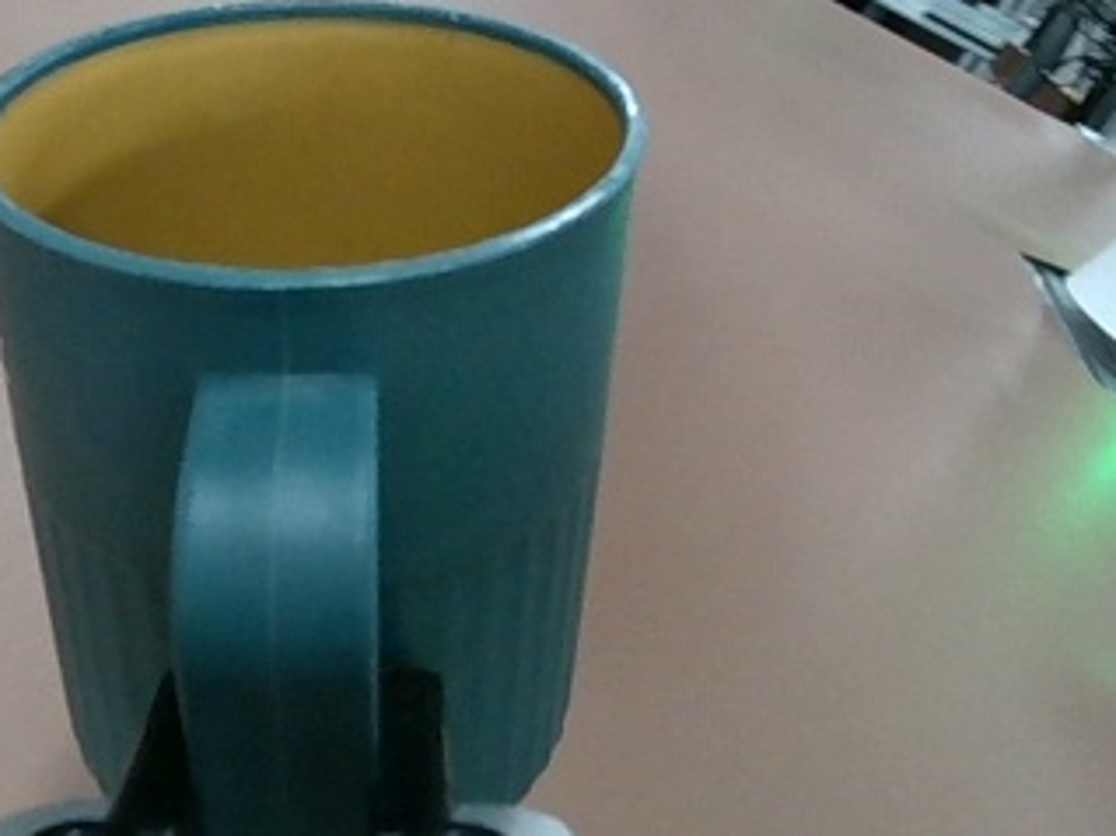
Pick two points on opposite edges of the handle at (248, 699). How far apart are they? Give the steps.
Physical size ≈ 1.7 cm
Opposite edges: (176, 699), (379, 699)
Size in the image = 379 − 176 = 203 px
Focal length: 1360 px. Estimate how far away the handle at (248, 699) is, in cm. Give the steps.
Depth = focal length × physical size / size in the image = 1360 × 1.7 / 203 = 11.4 cm
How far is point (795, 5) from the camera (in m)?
1.36
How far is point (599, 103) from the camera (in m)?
0.16
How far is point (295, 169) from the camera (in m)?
0.18
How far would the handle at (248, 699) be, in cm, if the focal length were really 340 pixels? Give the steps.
Depth = focal length × physical size / size in the image = 340 × 1.7 / 203 = 2.8 cm
